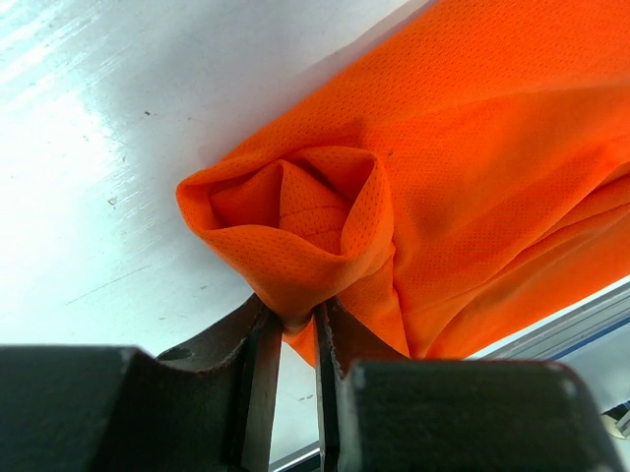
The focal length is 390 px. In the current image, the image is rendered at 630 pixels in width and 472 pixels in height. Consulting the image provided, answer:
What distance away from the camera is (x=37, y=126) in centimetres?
8.8

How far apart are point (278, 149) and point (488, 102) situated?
0.226 ft

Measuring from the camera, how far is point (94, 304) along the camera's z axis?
13.2 cm

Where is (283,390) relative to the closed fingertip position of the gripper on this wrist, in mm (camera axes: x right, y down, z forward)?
(-11, 71, 75)

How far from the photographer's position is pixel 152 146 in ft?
0.33

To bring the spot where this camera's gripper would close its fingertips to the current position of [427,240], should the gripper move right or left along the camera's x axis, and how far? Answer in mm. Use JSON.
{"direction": "right", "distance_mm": 52}

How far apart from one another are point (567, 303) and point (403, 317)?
0.391 feet

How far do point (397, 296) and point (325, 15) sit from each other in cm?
11.6

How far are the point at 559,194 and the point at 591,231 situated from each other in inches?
1.74

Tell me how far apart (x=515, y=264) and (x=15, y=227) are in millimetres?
191

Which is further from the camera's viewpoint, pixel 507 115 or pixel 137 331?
pixel 137 331

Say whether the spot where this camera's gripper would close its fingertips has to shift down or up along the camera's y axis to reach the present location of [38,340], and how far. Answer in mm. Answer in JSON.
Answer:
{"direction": "down", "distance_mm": 19}

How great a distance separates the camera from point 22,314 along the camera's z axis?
12.5cm

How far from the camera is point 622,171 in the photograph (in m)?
0.16

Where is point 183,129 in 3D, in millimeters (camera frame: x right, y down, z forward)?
(-34, -28, 99)

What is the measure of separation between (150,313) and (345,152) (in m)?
0.09

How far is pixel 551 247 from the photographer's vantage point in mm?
178

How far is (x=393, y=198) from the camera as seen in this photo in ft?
0.44

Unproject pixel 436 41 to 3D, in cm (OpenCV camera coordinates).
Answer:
(3.2, -5.1, 9.9)

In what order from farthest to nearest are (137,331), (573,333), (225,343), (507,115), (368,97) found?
(573,333)
(137,331)
(507,115)
(368,97)
(225,343)

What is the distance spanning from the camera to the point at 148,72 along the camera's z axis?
0.09m

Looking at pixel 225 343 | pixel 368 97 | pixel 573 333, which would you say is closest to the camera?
pixel 225 343

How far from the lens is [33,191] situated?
0.323ft

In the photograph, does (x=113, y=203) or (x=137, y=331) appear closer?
(x=113, y=203)

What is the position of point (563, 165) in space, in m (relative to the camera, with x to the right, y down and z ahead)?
(0.098, -0.029, 0.149)

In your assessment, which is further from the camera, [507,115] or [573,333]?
[573,333]

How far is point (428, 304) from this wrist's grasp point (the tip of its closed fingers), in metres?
0.07
